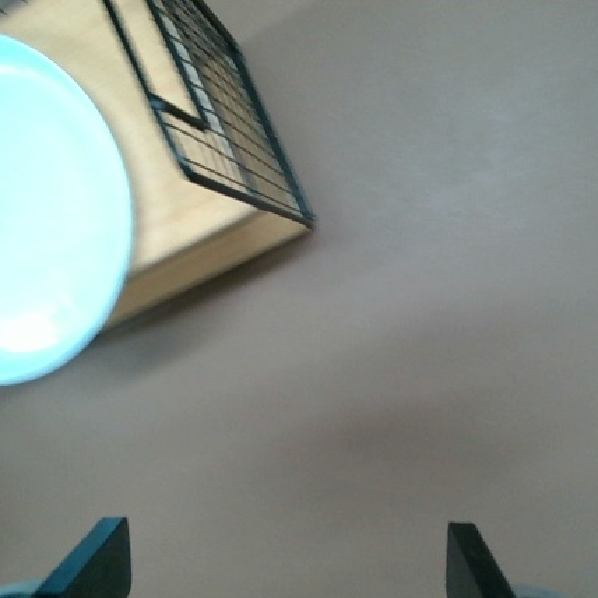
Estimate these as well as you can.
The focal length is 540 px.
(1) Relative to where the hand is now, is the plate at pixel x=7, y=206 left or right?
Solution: left
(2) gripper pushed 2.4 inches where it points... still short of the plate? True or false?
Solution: true
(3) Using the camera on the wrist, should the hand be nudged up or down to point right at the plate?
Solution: up
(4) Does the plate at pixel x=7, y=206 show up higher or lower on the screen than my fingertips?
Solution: higher
